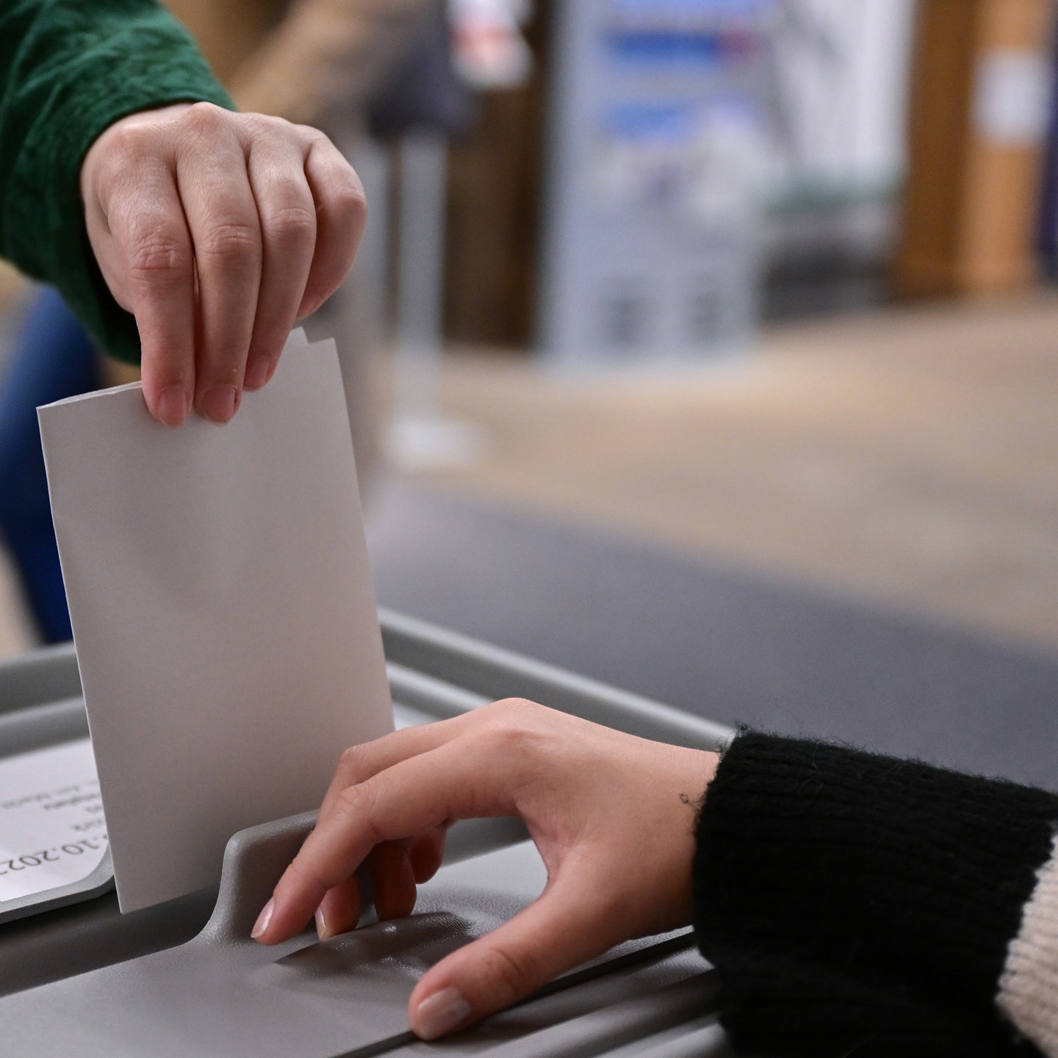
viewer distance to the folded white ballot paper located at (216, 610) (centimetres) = 77
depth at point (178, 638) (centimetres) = 76
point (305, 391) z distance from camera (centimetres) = 79
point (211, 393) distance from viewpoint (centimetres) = 76
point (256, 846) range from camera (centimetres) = 78
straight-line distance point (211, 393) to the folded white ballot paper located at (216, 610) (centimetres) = 8
